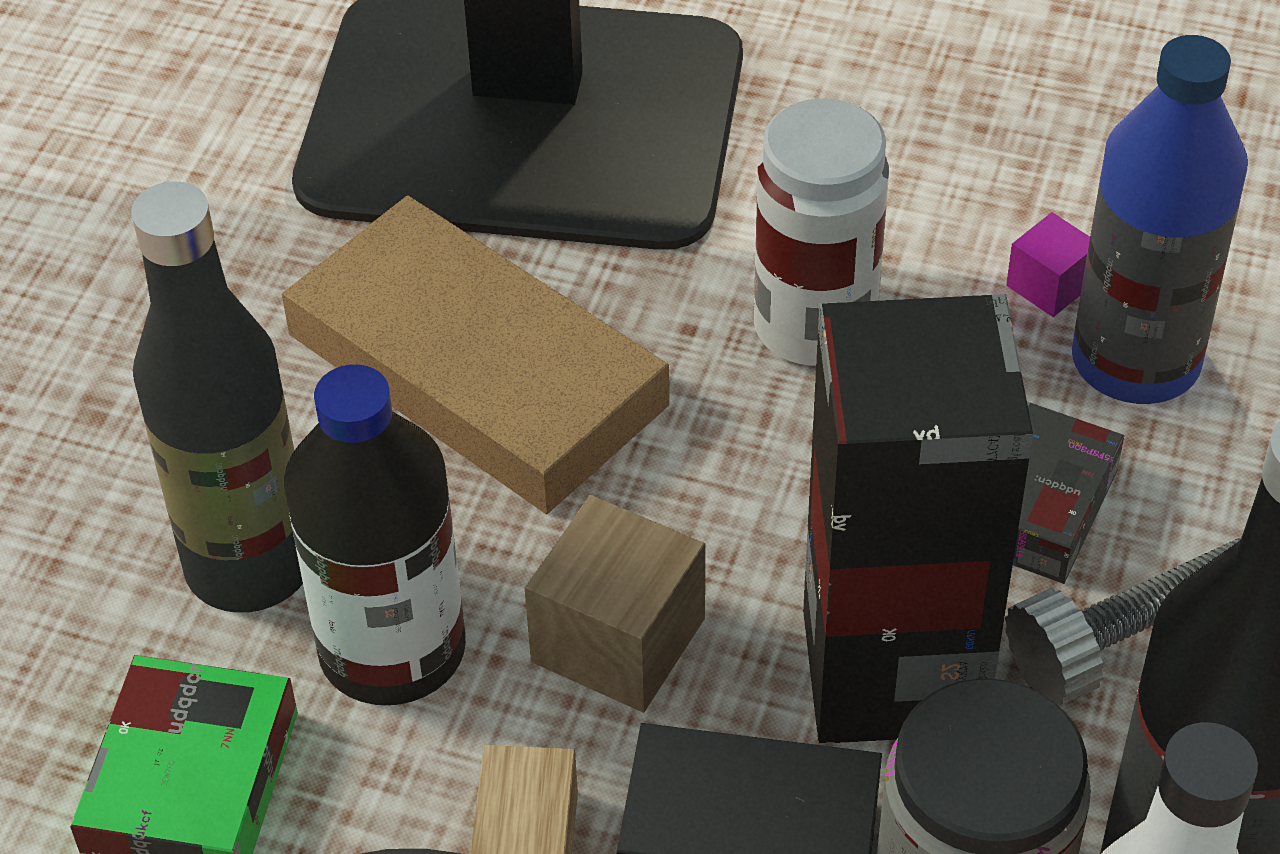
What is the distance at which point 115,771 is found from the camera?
1096mm

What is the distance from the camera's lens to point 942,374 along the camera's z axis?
0.992 m

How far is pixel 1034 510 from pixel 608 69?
1.213 ft

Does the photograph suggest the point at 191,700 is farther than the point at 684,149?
No

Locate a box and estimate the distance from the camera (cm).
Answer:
(479,352), 123.7 cm

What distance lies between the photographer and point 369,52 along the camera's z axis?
4.605 feet

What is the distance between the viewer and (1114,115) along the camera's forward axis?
1.377m

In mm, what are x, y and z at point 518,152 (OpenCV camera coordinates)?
(-63, -142, 1353)

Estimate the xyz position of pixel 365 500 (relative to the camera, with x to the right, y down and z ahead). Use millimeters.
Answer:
(-110, 30, 1050)

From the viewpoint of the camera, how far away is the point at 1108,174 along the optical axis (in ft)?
3.823

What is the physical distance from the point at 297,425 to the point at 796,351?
0.795ft

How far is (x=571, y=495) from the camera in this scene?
1.222m

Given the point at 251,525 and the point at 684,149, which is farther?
the point at 684,149

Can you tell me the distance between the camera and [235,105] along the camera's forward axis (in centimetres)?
139.4

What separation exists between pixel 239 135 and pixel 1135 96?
0.475 m

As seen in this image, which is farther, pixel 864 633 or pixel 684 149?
pixel 684 149

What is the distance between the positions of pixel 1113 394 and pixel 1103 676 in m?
0.181

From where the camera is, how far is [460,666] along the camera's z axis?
1162 mm
